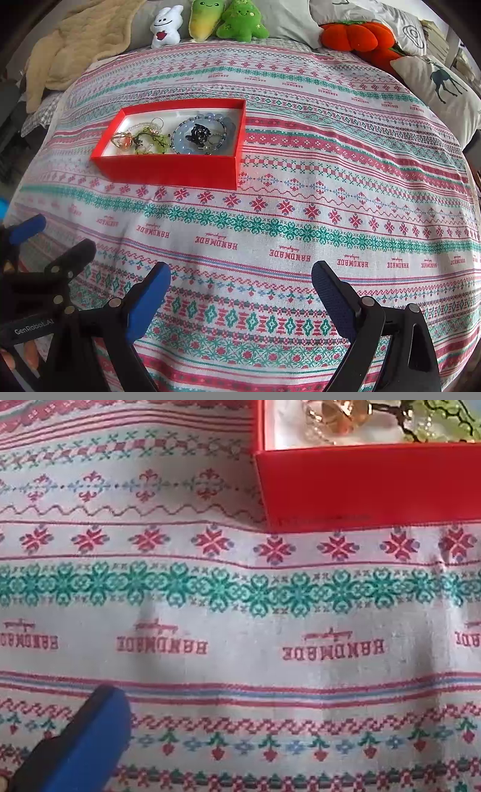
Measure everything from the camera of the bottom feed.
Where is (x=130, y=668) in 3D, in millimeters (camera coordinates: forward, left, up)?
(178, 45, -29)

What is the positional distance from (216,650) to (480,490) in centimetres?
12.9

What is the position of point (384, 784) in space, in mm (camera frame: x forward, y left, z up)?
(152, -52, -72)

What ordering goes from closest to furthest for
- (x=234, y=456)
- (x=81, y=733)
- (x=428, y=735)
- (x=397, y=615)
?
(x=81, y=733) → (x=428, y=735) → (x=397, y=615) → (x=234, y=456)

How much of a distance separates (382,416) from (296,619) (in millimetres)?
93

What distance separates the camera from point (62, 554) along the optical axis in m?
0.193

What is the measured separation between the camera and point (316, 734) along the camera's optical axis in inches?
6.40

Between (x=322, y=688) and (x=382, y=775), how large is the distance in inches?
1.64

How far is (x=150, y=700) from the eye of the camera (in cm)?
17.2

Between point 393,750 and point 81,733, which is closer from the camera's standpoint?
point 81,733

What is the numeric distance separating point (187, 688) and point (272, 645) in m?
0.039

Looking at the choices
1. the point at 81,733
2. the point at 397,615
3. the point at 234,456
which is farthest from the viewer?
the point at 234,456

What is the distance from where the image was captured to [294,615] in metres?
0.185

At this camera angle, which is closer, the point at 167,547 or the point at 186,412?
the point at 167,547

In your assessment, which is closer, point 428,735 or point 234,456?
point 428,735

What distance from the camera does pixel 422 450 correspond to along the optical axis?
146 millimetres

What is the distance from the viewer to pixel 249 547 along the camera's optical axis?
20.1 centimetres

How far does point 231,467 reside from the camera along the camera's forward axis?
8.38 inches

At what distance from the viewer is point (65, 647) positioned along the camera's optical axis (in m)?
0.186

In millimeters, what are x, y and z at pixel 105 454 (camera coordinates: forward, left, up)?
(218, 72, 71)

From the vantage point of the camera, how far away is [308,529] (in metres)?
0.199

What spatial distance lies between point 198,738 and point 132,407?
0.575 ft

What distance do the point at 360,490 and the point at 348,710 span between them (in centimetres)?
8.8
